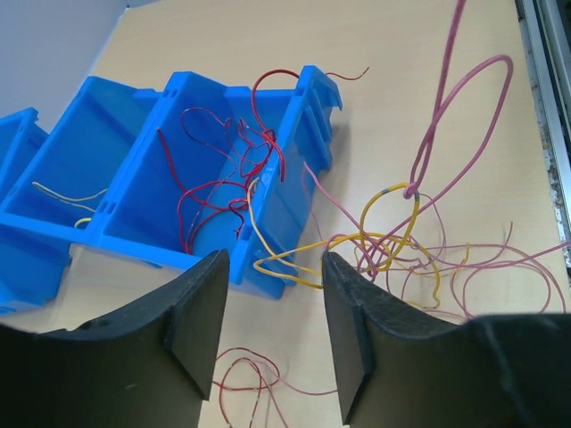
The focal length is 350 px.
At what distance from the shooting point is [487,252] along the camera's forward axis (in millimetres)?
298

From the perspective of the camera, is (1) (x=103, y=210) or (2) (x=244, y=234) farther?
(1) (x=103, y=210)

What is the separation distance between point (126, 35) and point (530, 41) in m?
0.694

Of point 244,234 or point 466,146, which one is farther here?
point 466,146

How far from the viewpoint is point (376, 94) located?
417 millimetres

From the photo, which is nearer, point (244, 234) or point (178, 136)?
point (244, 234)

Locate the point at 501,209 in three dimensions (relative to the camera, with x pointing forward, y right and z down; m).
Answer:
(0.310, 0.191, -0.008)

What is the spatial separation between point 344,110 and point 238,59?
8.60 inches

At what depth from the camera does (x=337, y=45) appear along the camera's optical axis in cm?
47.9

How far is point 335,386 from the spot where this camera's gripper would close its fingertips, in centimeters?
19.0

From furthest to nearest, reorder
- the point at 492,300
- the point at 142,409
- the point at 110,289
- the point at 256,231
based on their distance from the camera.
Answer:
the point at 110,289 > the point at 492,300 > the point at 256,231 > the point at 142,409

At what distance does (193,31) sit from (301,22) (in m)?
0.212

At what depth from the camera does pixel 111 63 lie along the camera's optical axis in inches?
26.07

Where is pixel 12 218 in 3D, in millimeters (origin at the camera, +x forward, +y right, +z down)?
(345, -275, -1)

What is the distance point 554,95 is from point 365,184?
0.678 ft

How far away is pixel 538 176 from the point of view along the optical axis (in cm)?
31.3

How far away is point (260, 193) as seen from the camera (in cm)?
26.0

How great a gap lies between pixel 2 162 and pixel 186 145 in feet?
1.066

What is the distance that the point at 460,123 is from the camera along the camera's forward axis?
0.363 metres

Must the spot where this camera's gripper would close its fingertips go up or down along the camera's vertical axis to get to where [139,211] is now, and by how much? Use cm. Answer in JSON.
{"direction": "up", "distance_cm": 2.3}

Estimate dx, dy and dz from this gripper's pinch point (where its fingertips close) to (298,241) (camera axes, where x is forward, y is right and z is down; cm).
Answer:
(20.6, 1.6, 0.6)

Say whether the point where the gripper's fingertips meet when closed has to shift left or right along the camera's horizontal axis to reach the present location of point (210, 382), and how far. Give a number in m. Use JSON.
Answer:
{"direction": "left", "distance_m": 0.020}

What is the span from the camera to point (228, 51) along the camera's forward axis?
1.824 ft

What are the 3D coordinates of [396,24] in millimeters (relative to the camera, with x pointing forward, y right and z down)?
(461, 145, -259)

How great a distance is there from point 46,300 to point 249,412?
29.0 cm

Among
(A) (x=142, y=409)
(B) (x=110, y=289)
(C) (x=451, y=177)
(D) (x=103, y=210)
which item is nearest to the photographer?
(A) (x=142, y=409)

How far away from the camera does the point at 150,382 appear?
0.220ft
